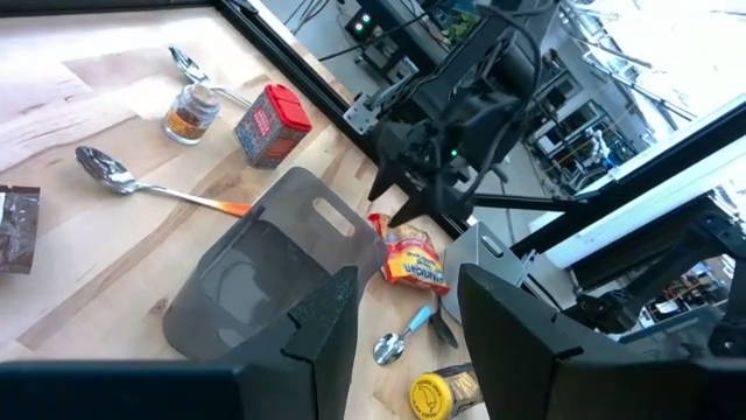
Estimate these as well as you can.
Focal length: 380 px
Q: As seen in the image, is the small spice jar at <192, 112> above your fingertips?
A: Yes.
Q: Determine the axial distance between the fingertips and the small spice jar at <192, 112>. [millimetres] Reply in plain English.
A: Looking down the gripper's axis, the fingertips are behind the small spice jar at <192, 112> by 299 millimetres.
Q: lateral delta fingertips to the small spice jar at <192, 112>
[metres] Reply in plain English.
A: The left/right displacement of the small spice jar at <192, 112> relative to the tool tip is 0.20 metres to the left.
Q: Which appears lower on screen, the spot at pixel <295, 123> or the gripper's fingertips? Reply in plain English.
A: The gripper's fingertips are lower in the photo.
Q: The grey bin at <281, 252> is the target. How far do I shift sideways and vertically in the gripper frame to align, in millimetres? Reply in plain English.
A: To center the grey bin at <281, 252> on the tool axis, the gripper moves 115 millimetres to the left and 126 millimetres down.
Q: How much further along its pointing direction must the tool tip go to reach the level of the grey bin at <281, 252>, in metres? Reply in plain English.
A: In the gripper's forward direction, the gap from the tips to the grey bin at <281, 252> measures 0.28 metres.
